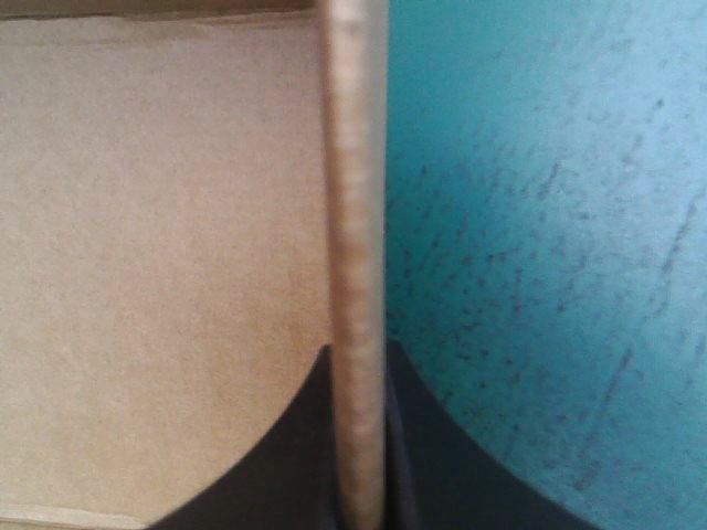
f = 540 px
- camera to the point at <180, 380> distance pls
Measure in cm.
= 18
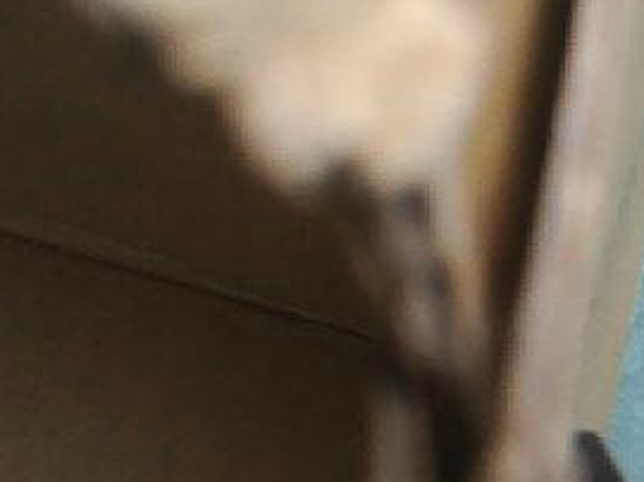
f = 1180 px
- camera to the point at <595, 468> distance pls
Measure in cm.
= 11
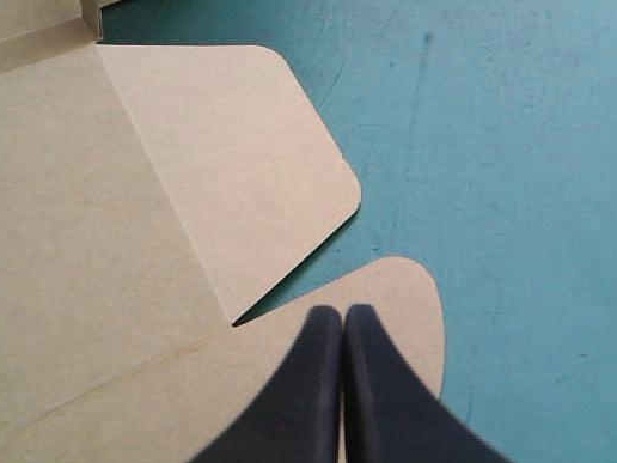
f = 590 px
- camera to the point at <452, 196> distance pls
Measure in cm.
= 33
